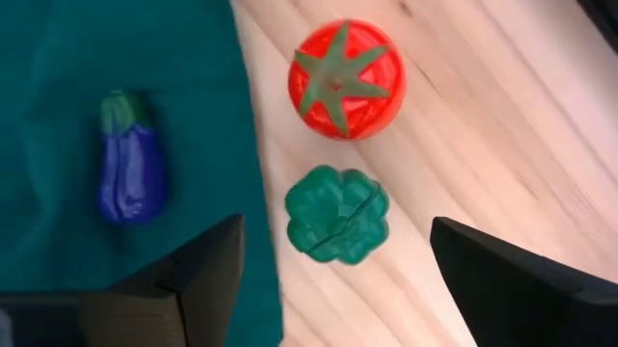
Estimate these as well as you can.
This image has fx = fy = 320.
How far does the teal cloth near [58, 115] sit to either side of the jaws?
1) 151 mm left
2) 151 mm right
1

Give the along-axis distance from the fingertip plane to the green pepper.
1) 13 mm
2) 28 mm
2

Is the closest approach of the TCP's axis to the red tomato within 33 mm?
1) No
2) Yes
1

How much left-right adjustment before the fingers are lined up with the green pepper?
3 mm right.

So is the purple eggplant left of the fingers, or right of them?
1) right
2) left
2

Forward distance along the gripper's pointing direction, fingertips to the purple eggplant?
1) 101 mm
2) 63 mm
2

How far should the fingers shift up or down, in the wrist frame, to be in line with the teal cloth?
1) 27 mm down
2) 27 mm up
2

The red tomato — depth?
1) 81 mm
2) 225 mm
3) 135 mm
3

